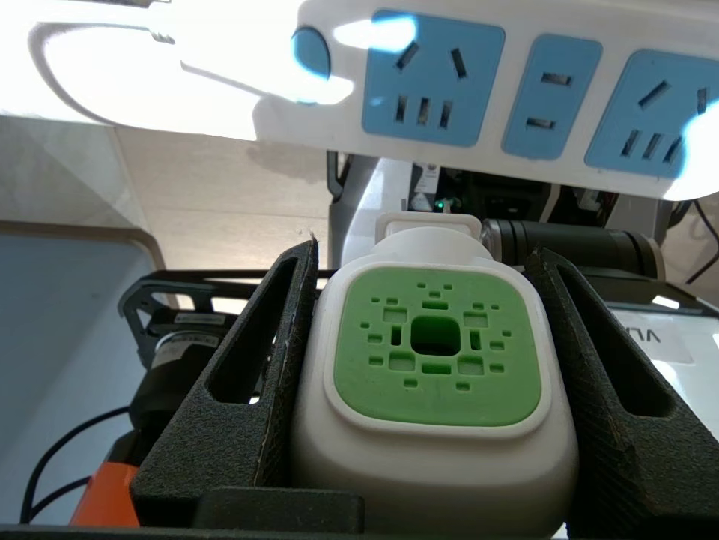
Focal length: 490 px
**Tell me the depth offset from the cap near 437,374 to the point at 495,36.**
~5.5cm

**How far away does the point at 38,211 sit from the point where this was shot?**
~126.0cm

**The point at 38,211 and the point at 495,36: distance?**
~141.3cm

